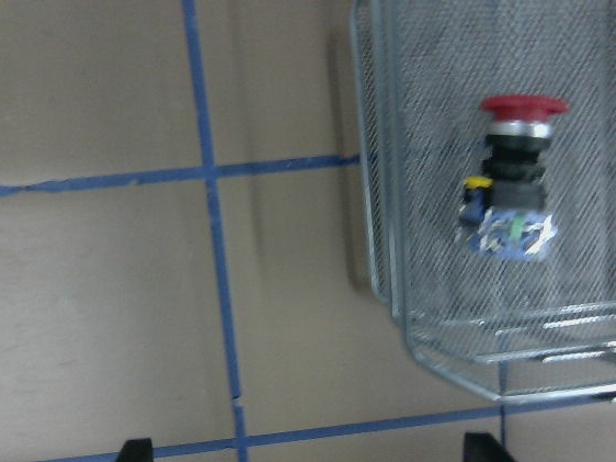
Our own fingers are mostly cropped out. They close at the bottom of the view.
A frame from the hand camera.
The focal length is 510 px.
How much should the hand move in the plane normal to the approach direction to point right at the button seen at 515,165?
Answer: 163mm to the right; 104mm up
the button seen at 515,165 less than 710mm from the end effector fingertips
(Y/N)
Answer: Y
